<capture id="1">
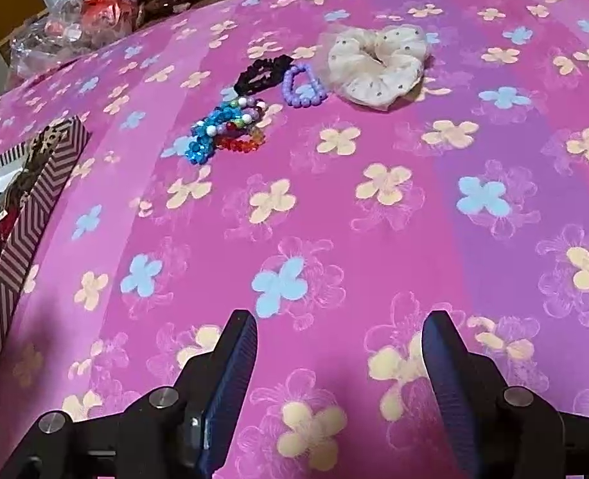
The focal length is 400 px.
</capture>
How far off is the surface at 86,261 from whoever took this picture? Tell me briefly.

0.317 m or so.

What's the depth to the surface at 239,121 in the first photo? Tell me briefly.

0.349 m, roughly.

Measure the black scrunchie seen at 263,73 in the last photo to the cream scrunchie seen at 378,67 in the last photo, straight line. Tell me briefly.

Straight line: 0.148 m.

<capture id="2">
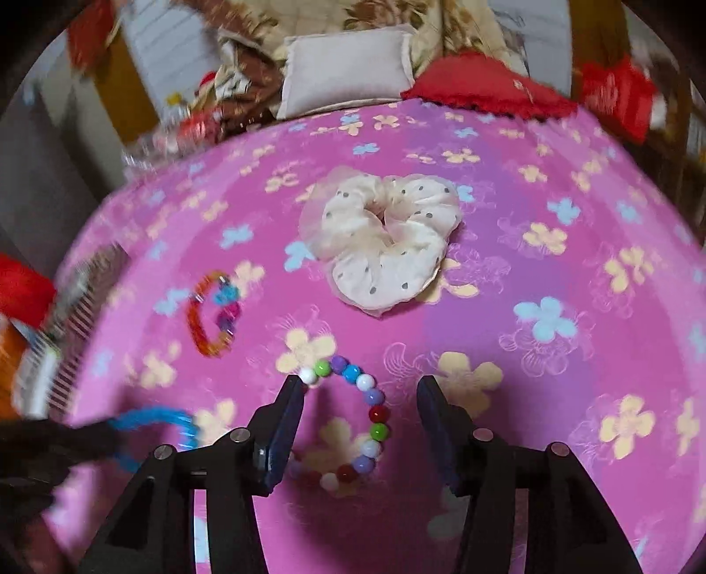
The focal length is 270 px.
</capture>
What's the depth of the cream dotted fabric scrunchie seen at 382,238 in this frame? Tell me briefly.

I'd say 0.169 m.

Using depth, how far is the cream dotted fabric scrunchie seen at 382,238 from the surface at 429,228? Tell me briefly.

Close to 0.031 m.

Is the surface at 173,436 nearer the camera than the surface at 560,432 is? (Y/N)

N

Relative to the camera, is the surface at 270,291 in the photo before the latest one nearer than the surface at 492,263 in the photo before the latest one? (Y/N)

N

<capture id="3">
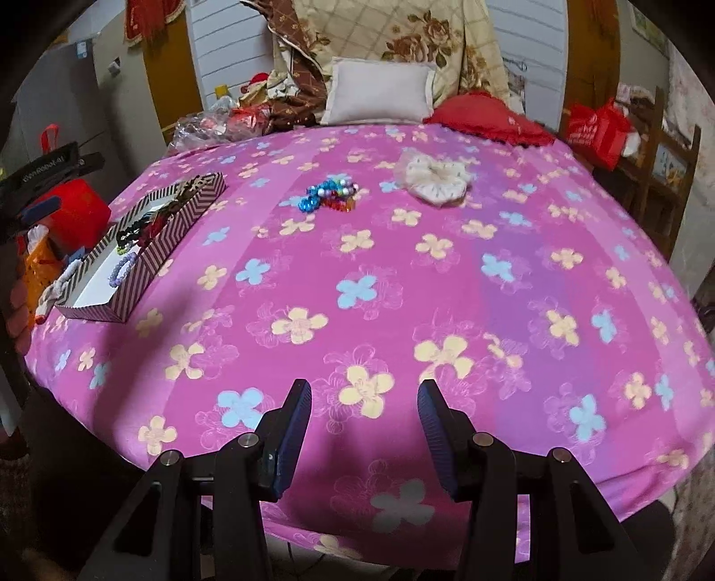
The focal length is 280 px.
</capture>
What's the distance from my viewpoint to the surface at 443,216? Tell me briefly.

That's 0.314 m.

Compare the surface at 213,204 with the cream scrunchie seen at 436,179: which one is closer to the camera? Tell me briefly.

The cream scrunchie seen at 436,179 sits closer.

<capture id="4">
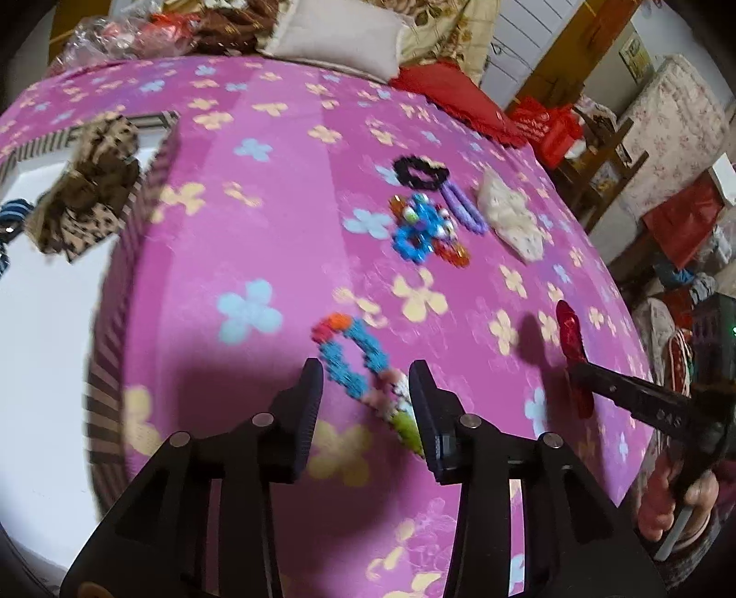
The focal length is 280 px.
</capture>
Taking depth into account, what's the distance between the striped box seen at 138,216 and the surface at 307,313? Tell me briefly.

Looks like 0.121 m.

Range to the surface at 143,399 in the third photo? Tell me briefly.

Approximately 0.182 m.

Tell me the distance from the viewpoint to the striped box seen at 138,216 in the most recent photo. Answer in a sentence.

The camera is 0.121 m from the striped box seen at 138,216 in the most recent photo.

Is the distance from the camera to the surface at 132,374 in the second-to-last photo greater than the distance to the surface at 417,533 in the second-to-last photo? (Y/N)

Y

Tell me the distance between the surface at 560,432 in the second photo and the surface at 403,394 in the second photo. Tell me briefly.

I get 0.092 m.

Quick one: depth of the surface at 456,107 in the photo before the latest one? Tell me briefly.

I'd say 0.649 m.

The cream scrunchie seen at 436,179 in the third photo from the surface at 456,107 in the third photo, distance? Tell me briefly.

Roughly 0.607 m.

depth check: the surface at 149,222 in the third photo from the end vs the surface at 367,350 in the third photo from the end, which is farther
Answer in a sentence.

The more distant is the surface at 149,222 in the third photo from the end.

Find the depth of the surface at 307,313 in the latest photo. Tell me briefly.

Around 0.159 m.

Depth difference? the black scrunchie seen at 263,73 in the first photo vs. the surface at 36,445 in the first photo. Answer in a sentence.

The black scrunchie seen at 263,73 in the first photo is farther by 0.358 m.

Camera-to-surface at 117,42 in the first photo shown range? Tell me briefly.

It's 0.757 m away.

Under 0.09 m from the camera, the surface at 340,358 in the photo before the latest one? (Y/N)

N

